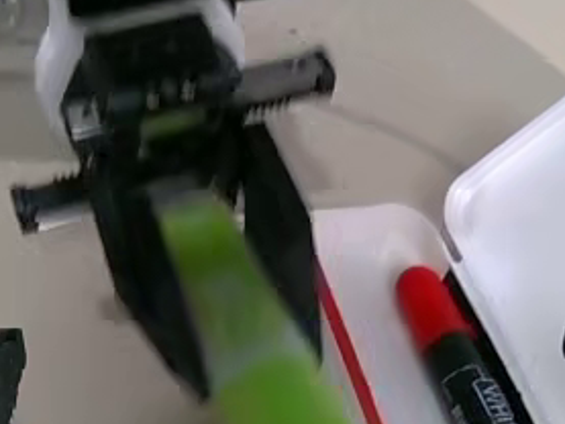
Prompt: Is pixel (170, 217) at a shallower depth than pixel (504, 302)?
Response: Yes.

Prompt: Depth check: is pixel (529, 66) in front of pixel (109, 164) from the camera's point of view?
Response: No.

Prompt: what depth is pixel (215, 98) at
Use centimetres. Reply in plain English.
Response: The distance from the camera to pixel (215, 98) comes out to 20.9 centimeters.

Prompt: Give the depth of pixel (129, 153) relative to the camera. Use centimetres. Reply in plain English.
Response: From the lens, pixel (129, 153) is about 21.4 centimeters away.

